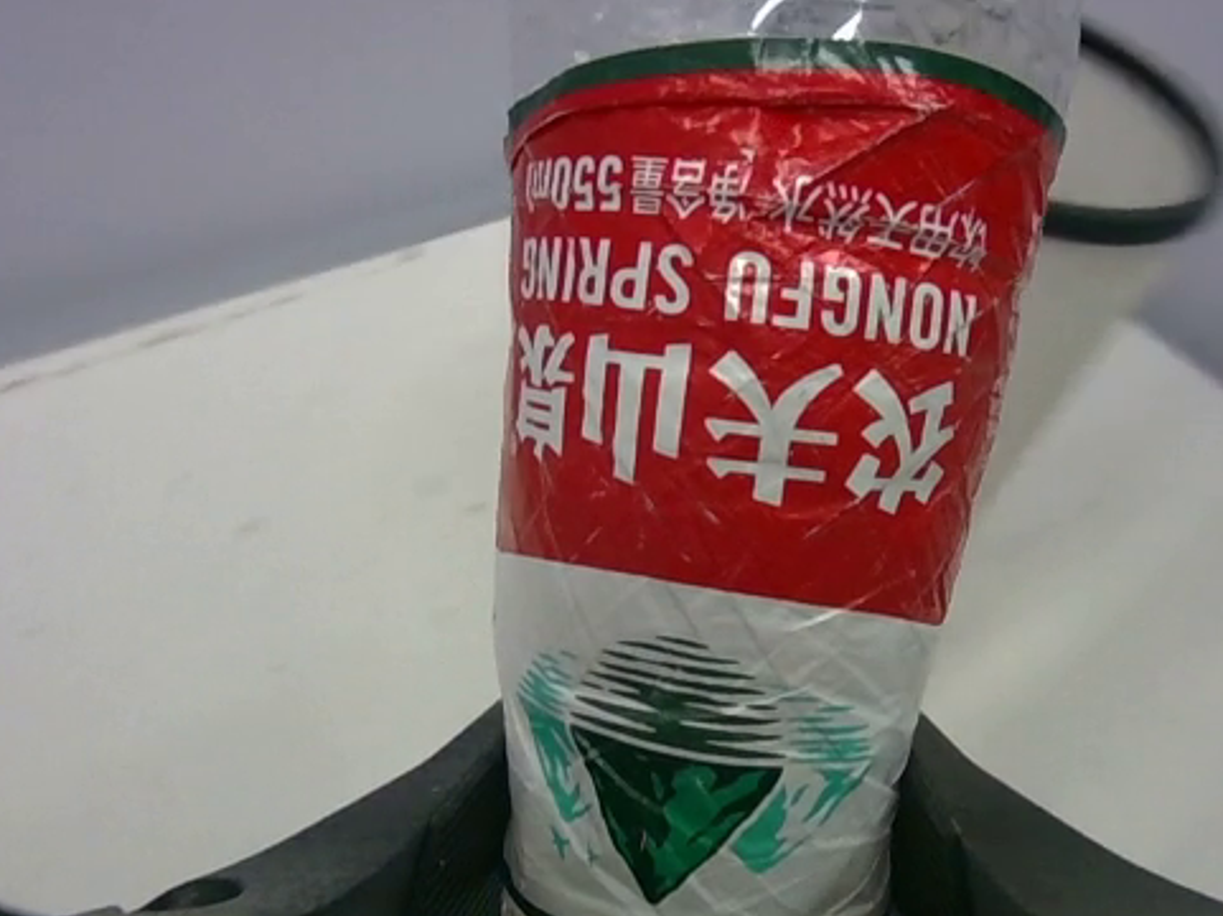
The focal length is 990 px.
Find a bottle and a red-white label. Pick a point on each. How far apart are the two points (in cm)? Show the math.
Bottle: at (779, 176), depth ≈ 8.5 cm
Red-white label: at (769, 258), depth ≈ 8.7 cm
Difference in the image plane ≈ 0.7 cm
Depth difference = 8.7 - 8.5 = 0.2 cm
Total distance = √(difference in the image plane² + depth difference²) = √(0.7² + 0.2²) = 0.7 cm
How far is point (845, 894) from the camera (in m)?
0.105
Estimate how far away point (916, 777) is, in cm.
10.7
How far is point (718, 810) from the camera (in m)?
0.098
